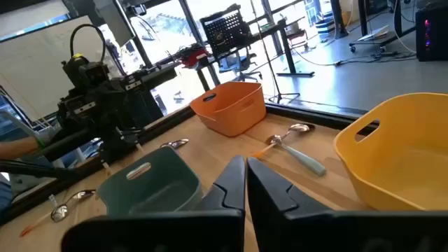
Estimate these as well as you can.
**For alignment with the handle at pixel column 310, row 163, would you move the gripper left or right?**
right

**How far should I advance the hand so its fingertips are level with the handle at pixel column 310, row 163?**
21.1 cm

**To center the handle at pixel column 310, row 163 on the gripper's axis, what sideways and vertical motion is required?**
11.6 cm to the right, 12.0 cm down

